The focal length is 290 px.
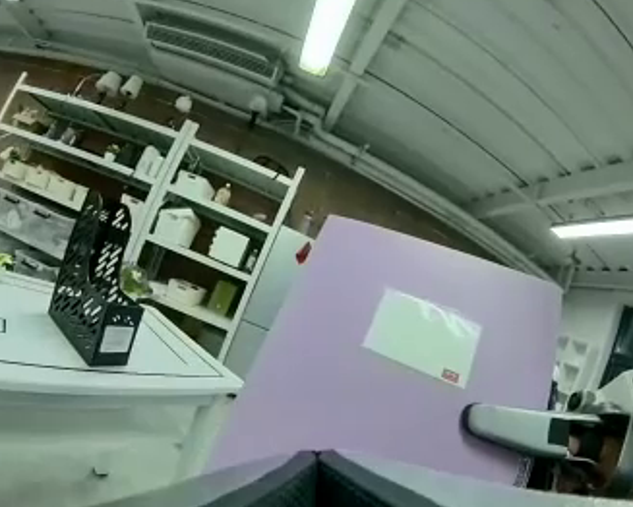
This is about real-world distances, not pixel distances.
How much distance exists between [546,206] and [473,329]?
345.5 centimetres

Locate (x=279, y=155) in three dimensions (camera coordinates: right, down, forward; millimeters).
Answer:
(-392, -1067, 3164)

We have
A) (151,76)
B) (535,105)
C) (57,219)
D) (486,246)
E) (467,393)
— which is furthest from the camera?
(486,246)

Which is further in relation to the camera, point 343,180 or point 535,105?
point 343,180

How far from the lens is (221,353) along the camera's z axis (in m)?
2.25

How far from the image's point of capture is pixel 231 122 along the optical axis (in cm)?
308.0

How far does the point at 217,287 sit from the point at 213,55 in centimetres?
208.3

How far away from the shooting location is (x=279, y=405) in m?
0.21

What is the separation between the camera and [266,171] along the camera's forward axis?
2424 mm

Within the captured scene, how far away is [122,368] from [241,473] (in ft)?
1.91

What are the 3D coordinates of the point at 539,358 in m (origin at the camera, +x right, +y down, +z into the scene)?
(0.189, 0.081, 0.201)

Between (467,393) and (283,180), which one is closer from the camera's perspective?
(467,393)

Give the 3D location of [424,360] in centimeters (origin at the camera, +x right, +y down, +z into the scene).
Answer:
(8.9, 8.5, 21.7)

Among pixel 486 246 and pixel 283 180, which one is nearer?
pixel 283 180

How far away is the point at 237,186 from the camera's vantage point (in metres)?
3.03

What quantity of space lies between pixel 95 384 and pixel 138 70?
12.071 ft

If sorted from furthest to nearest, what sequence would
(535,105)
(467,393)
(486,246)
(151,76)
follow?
(486,246) → (151,76) → (535,105) → (467,393)

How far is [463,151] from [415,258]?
9.826ft

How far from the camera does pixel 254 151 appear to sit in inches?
122.38

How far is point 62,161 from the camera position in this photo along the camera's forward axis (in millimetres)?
2632

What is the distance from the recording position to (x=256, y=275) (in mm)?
2336

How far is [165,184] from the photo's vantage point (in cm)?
226.7

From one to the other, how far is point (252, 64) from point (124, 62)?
1679 mm
